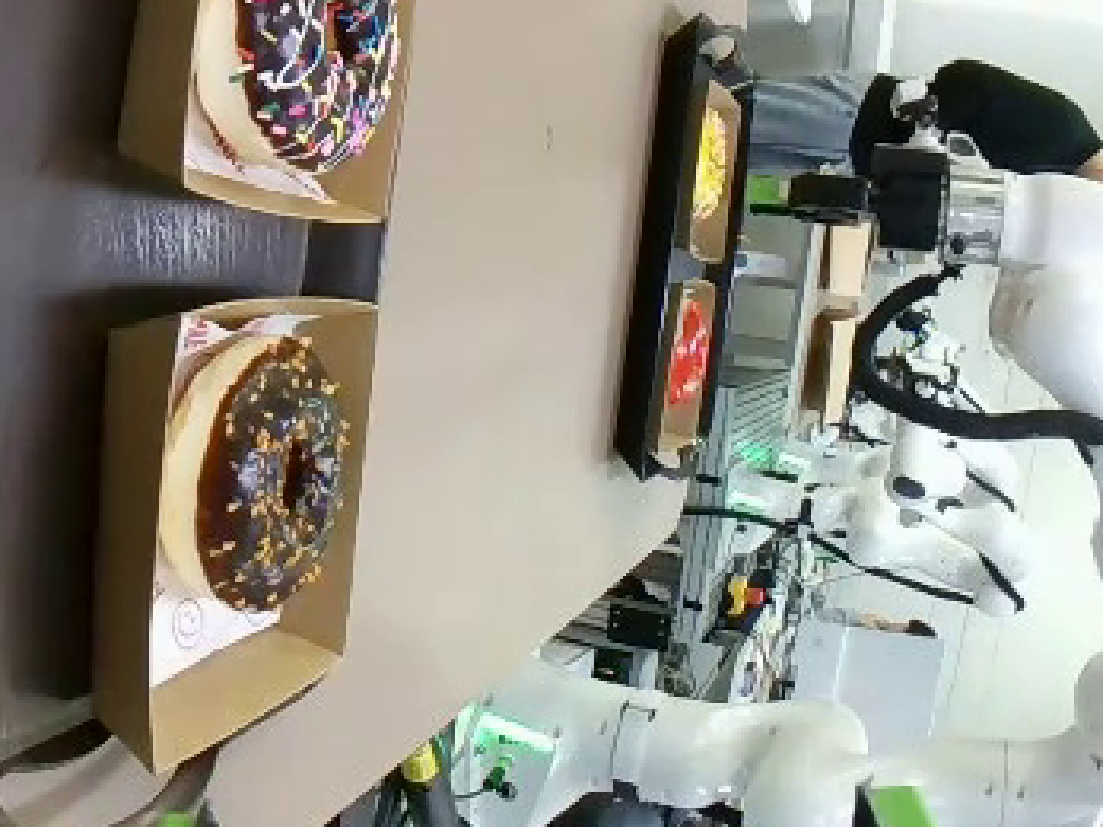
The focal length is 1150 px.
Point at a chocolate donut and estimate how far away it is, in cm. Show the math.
Location: (259, 430)
Opposite edges: (239, 609), (270, 337)
Span in pixels = √((270 − 239)² + (609 − 337)²) = 274 px
Physical span ≈ 9.0 cm
Distance from the camera = focal length × physical span ÷ span in pixels = 1150 × 9.0 ÷ 274 = 37.8 cm
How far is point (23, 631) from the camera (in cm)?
31.3
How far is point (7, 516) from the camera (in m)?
0.299
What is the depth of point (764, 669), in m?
2.896
